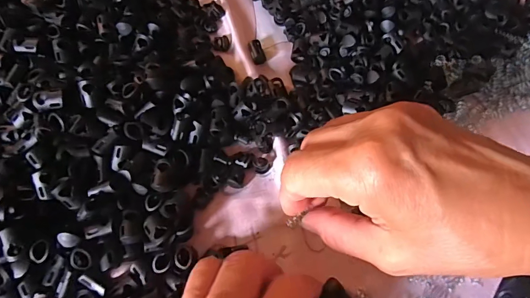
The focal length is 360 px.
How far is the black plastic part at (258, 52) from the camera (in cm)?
30.9
